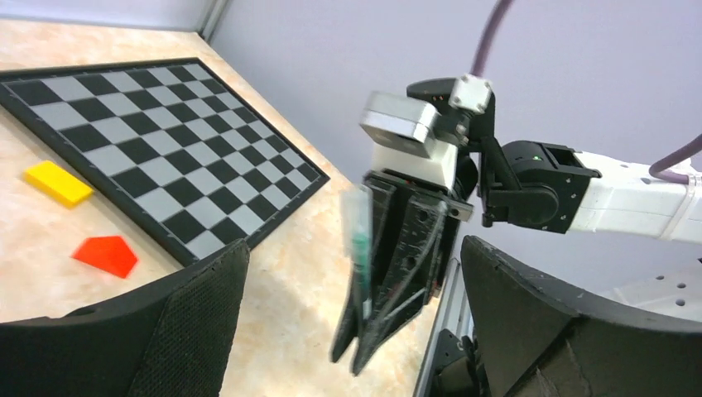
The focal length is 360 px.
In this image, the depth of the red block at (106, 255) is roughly 0.324 meters.
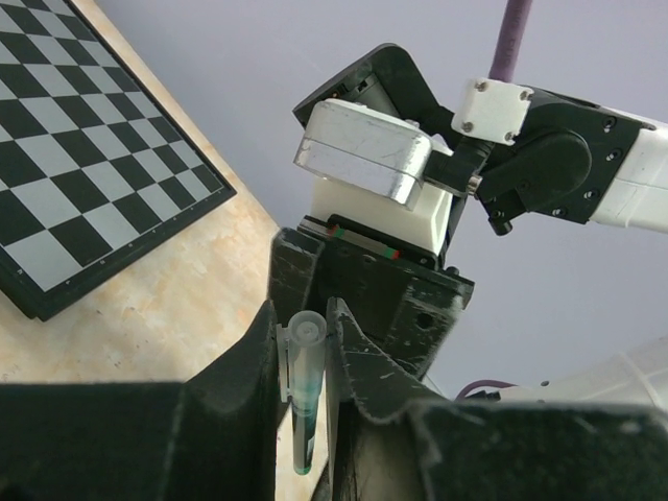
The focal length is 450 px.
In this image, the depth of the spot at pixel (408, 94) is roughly 0.241 meters.
